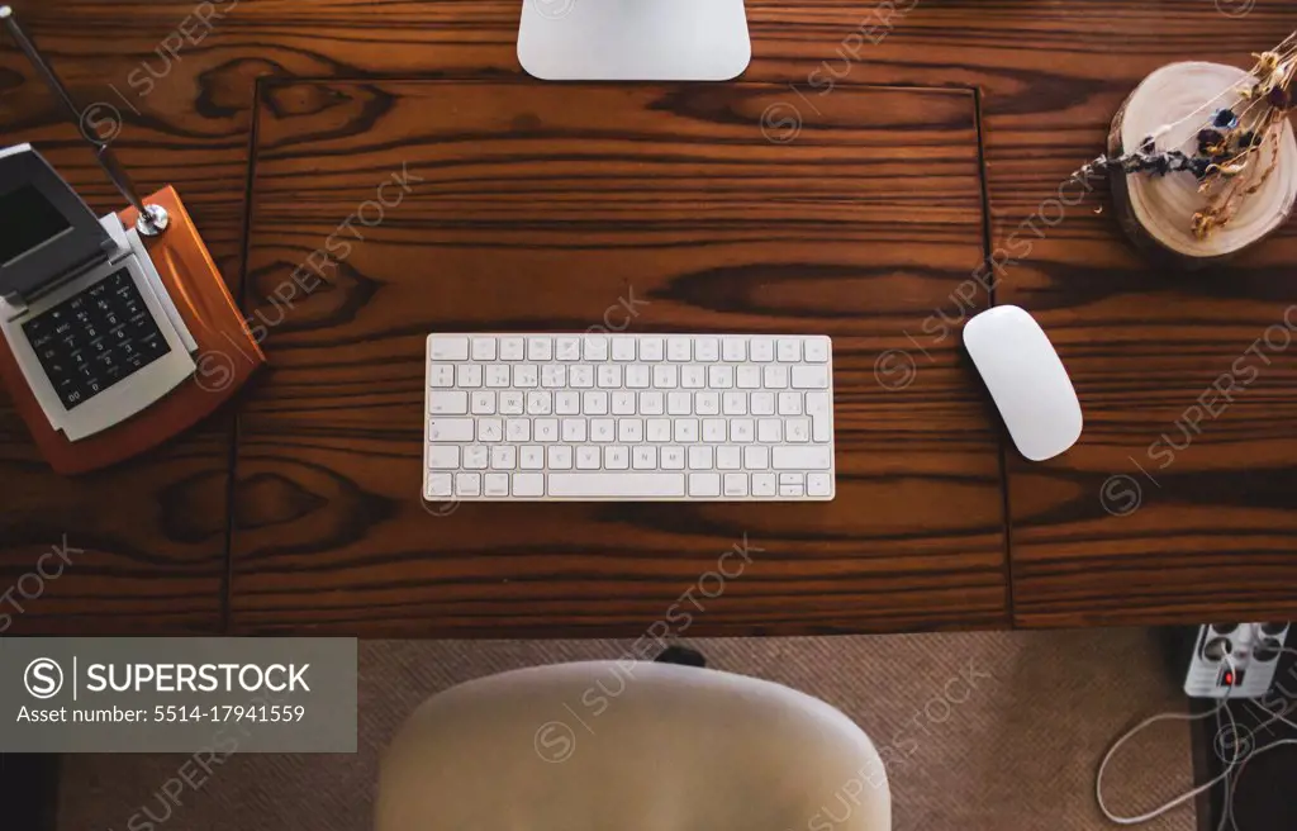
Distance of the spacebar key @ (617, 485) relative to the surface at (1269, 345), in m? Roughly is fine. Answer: Approximately 0.48 metres.
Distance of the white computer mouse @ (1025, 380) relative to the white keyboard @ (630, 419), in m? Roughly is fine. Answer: Approximately 0.27 metres.
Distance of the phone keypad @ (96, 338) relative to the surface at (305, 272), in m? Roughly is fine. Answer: Approximately 0.14 metres.
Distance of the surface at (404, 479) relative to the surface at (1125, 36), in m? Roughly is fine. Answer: Approximately 0.62 metres.
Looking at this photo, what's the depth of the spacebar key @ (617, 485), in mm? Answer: Maybe 852 millimetres.
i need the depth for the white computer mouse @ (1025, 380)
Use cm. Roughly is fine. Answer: About 85 centimetres from the camera.
